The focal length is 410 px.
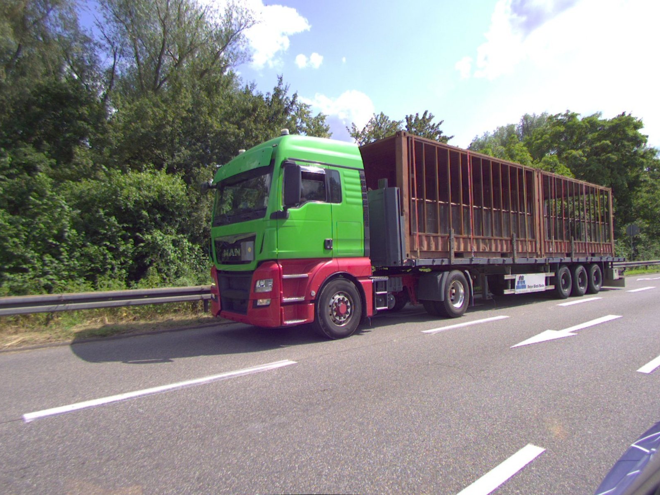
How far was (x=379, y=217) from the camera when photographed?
8549 mm

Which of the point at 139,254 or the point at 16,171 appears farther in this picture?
the point at 16,171

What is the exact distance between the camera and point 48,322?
771 cm

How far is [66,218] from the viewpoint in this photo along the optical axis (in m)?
11.2

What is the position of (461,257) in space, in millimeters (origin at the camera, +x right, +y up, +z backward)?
(3142, -222, -9890)

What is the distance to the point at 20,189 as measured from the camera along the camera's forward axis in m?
15.9

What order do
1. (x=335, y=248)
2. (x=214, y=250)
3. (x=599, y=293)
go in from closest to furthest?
(x=335, y=248) → (x=214, y=250) → (x=599, y=293)

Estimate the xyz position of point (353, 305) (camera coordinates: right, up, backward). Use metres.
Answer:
(0.41, -1.00, -7.38)

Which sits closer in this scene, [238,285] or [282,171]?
[282,171]

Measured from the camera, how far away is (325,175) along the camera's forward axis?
24.3ft

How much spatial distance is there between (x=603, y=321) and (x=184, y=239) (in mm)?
11048

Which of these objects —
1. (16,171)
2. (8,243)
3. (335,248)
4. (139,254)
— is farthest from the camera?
(16,171)

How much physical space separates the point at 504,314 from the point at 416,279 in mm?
2248

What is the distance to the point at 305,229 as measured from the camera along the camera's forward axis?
6.77 m

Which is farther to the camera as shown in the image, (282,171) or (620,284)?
(620,284)

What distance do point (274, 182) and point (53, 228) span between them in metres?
7.62

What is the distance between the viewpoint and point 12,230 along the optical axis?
9903 mm

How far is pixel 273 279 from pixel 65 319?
4.50 meters

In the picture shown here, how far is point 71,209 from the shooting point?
11747 mm

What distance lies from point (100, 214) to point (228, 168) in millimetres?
5622

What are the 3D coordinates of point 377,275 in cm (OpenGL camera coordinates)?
(103, -58, -899)

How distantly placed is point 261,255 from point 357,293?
192 cm

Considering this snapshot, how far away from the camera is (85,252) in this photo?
1052 centimetres
